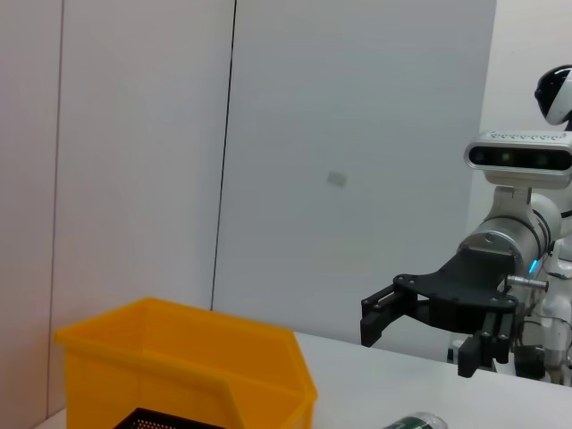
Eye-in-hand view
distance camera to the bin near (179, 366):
45 cm
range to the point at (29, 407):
55 cm
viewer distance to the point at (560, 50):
232 cm
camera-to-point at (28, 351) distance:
54 cm
